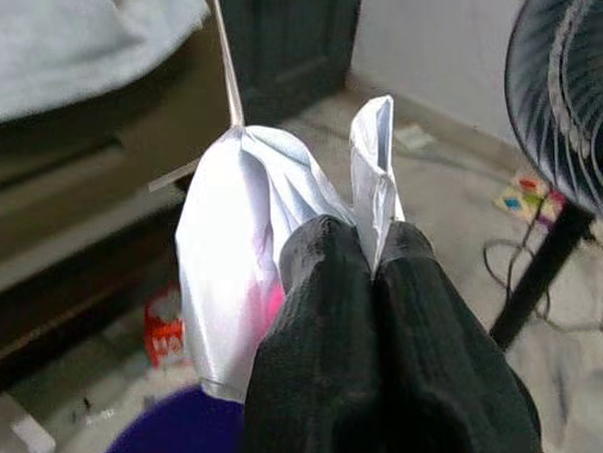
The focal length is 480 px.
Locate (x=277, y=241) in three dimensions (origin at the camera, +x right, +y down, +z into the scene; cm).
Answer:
(-0.6, 0.4, 11.9)

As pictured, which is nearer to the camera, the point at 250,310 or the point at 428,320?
the point at 428,320

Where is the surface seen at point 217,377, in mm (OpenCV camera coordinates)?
(-20, 36, 116)

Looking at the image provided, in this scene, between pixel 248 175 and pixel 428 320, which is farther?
pixel 248 175

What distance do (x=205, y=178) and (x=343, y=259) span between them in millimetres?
61

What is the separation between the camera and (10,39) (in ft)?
0.94

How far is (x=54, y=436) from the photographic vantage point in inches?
30.94

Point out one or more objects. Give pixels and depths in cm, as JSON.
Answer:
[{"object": "white wrapper", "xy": [236, 260], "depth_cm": 11.8}]

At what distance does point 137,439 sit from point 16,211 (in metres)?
0.30

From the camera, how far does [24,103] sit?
0.29 m

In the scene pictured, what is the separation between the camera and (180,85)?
1.306 ft

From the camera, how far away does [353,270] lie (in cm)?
7.2

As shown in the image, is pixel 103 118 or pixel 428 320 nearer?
pixel 428 320

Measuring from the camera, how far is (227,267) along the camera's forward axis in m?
0.12

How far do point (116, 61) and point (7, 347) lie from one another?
270 millimetres

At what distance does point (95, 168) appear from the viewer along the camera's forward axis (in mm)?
376

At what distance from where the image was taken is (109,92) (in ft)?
1.16

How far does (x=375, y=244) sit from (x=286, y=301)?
1.9 centimetres
